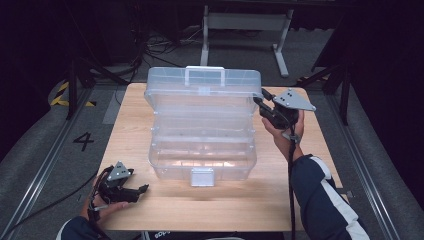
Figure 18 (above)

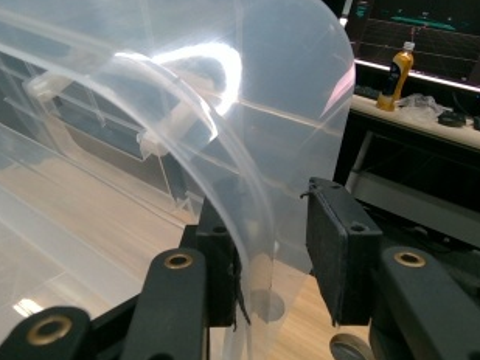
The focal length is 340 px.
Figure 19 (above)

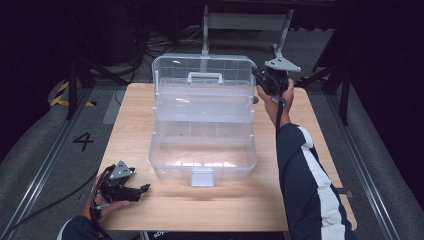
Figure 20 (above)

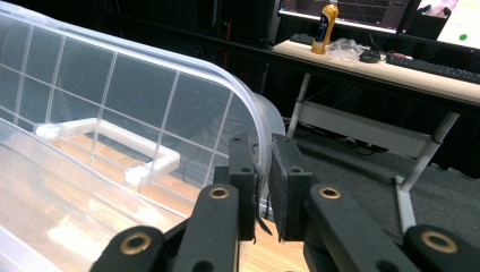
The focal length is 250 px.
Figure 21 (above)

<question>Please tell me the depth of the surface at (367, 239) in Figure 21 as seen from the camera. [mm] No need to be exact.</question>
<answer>~53 mm</answer>
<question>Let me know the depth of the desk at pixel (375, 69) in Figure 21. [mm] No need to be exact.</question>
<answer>~962 mm</answer>
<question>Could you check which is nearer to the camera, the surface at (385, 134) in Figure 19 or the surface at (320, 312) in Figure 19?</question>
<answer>The surface at (320, 312) in Figure 19</answer>
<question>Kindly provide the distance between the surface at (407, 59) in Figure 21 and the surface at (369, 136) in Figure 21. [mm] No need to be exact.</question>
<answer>~477 mm</answer>
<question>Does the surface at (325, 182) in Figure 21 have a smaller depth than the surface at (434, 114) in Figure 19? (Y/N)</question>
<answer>N</answer>
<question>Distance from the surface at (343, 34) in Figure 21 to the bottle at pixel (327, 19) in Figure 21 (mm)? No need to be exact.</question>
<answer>~302 mm</answer>
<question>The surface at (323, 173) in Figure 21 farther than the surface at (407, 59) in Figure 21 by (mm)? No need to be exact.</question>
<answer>~408 mm</answer>
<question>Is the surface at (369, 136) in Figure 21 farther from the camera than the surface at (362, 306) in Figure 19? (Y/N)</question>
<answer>Y</answer>
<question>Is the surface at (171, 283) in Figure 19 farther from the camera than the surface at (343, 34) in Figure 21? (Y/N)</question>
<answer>N</answer>
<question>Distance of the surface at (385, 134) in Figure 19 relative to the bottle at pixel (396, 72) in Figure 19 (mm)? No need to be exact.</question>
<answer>~267 mm</answer>
